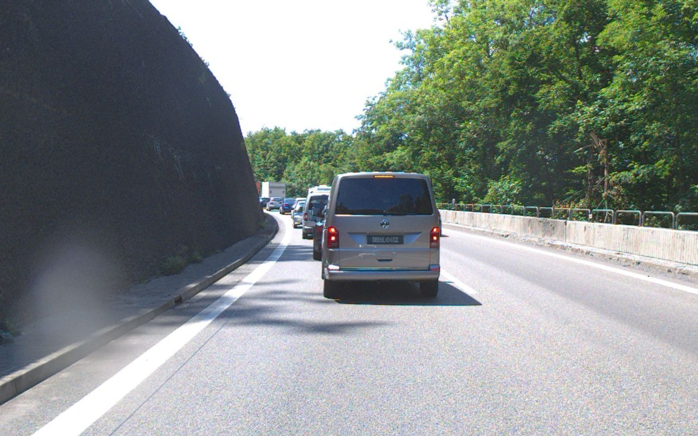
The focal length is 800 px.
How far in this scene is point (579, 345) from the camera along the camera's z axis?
849 centimetres

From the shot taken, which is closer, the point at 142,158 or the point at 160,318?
the point at 160,318

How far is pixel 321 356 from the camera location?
25.7ft

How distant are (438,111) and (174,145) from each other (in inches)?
1920

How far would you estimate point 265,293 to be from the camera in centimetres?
1322

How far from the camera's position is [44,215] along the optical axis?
32.7 feet

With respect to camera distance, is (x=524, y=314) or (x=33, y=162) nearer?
(x=33, y=162)

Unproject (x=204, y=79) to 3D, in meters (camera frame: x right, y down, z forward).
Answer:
(-5.31, -4.84, 29.39)

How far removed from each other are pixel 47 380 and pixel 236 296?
6112 millimetres

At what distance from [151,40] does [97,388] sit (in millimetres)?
15414

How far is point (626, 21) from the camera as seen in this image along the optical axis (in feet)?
86.7

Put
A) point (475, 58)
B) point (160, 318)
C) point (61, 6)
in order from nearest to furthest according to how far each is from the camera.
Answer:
point (160, 318)
point (61, 6)
point (475, 58)

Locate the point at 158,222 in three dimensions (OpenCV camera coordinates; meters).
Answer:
(-3.69, 0.09, 15.62)

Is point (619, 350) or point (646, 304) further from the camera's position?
point (646, 304)

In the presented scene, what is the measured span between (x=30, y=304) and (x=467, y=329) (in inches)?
196

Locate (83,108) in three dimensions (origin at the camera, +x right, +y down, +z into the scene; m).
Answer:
(-4.20, -1.66, 12.74)

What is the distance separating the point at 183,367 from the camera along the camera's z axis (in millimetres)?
7221

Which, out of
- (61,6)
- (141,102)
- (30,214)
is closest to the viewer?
(30,214)

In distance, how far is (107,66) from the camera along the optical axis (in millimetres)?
14991

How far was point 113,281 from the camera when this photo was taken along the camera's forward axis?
11972 millimetres

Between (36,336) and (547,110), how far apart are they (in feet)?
121

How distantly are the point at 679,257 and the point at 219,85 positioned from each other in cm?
2347

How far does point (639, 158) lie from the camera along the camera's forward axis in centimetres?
3612
